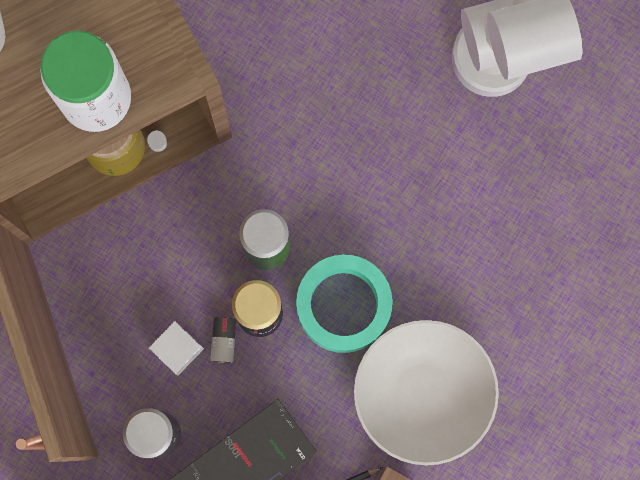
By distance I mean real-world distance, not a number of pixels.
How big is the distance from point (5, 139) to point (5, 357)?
1.170 feet

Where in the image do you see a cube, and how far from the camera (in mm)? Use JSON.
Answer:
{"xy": [176, 348], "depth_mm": 1930}

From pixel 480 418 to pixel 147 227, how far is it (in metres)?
0.44

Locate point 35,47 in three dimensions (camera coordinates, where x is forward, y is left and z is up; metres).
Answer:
(1.717, 0.284, 0.192)

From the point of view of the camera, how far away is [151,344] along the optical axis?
197.3 centimetres

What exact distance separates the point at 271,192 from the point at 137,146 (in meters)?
0.17

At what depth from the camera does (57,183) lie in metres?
1.98

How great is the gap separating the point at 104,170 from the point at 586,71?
0.57 metres

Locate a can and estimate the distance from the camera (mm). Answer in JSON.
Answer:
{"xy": [265, 239], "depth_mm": 1854}

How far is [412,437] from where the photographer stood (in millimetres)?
1952

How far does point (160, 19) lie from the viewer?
1.72 meters

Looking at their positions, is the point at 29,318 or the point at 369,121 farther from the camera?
the point at 369,121

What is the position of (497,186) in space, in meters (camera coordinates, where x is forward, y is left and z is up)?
(1.998, -0.206, 0.062)

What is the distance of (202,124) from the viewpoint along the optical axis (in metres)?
1.99

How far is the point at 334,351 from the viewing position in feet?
6.46

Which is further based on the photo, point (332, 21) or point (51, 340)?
point (332, 21)

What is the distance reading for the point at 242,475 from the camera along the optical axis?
74.02 inches

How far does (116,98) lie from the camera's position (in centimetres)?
162.4
